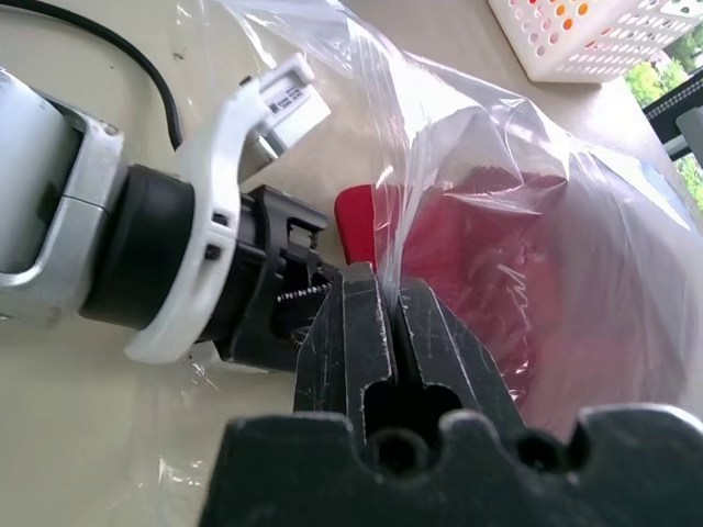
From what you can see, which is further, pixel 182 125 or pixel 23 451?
pixel 182 125

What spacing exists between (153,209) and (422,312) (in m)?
0.080

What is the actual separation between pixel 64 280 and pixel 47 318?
0.015 meters

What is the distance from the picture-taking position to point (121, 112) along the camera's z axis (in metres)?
0.187

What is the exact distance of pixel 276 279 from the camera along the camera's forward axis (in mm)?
140

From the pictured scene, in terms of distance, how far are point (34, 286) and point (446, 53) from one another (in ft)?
1.170

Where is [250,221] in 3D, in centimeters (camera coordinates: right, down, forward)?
(-3.1, -1.3, 14.1)

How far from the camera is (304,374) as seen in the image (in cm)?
6.8

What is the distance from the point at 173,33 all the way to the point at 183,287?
0.160 metres

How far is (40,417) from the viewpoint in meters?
0.148

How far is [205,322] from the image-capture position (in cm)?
12.8

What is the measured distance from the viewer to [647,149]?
1.522 ft

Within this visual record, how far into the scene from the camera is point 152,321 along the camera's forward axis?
12.8 centimetres

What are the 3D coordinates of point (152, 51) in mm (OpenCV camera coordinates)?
(-92, -101, 205)

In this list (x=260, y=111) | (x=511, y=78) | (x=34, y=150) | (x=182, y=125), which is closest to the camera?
(x=34, y=150)

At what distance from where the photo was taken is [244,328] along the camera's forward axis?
0.455 ft

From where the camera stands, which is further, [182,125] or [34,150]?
[182,125]
